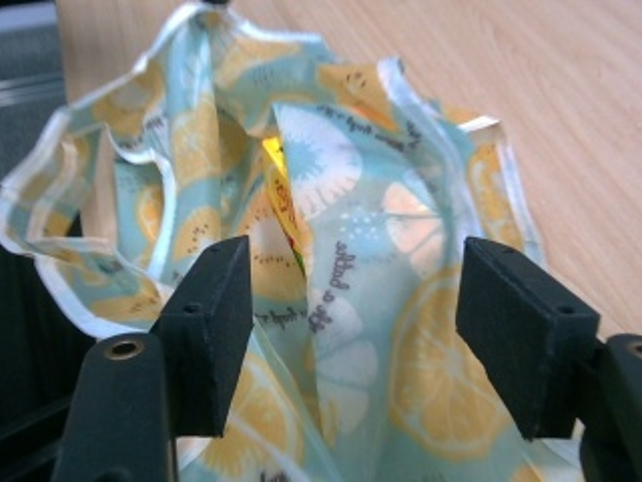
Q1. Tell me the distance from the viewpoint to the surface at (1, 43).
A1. 128.0 centimetres

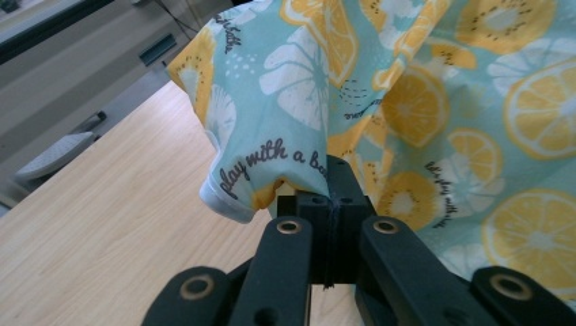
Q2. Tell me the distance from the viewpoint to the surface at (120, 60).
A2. 131.0 centimetres

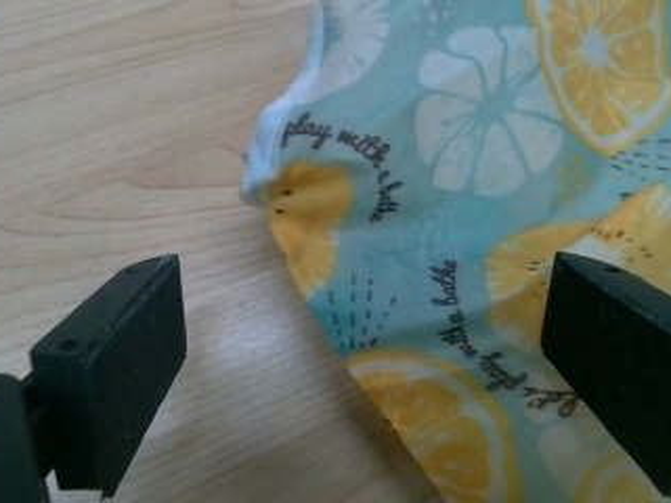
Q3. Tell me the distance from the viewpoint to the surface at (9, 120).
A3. 13.0 centimetres

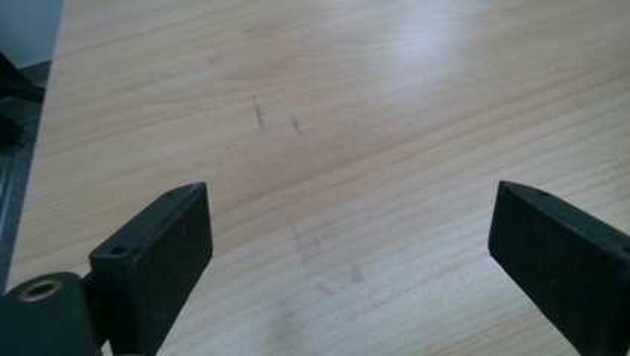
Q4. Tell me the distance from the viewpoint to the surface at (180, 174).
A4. 19.5 centimetres

